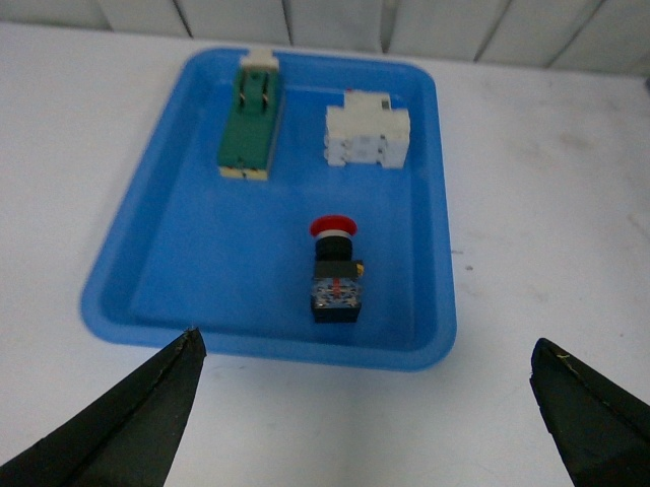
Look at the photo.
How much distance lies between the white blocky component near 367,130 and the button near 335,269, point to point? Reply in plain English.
The distance is about 15.0cm.
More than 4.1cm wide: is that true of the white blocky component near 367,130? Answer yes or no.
Yes
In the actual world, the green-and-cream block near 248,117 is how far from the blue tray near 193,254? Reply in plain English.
14.4cm
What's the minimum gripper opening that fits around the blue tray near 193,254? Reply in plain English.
26.0cm or so.
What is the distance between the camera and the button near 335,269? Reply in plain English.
It's about 29.8cm away.
